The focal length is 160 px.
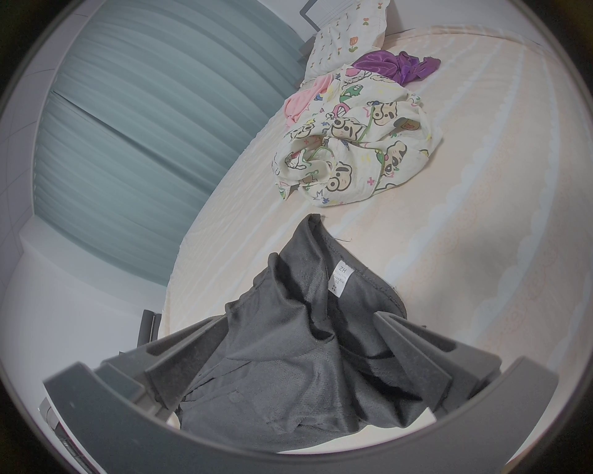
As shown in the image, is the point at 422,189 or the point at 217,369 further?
the point at 217,369

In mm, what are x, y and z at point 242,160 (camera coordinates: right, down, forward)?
(-313, -448, 850)

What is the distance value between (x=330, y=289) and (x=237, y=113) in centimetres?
151.1

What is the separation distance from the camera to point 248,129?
1184 mm

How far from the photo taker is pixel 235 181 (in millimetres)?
677

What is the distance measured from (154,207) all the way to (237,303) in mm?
1813

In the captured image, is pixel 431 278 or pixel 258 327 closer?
pixel 431 278

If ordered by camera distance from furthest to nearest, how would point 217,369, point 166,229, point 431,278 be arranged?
point 166,229 > point 217,369 > point 431,278

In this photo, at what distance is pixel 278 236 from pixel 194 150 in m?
1.45

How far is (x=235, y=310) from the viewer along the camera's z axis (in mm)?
213

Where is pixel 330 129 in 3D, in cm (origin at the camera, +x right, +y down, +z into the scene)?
(4.2, -13.1, 16.9)

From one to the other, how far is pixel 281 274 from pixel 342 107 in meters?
0.26

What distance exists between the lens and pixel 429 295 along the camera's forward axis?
0.09 meters

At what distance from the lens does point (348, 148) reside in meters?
0.18

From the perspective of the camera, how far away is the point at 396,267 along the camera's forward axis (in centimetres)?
12.0

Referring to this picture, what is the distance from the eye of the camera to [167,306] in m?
0.68

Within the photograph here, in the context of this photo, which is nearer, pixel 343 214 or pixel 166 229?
pixel 343 214

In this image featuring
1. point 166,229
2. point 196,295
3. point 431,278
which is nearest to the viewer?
point 431,278

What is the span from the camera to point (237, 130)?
1161 millimetres

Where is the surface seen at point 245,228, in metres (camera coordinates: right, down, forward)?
(-0.115, -0.020, 0.354)

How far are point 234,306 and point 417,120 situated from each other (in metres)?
0.33

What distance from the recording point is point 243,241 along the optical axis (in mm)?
330

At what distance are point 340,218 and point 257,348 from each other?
0.571 feet
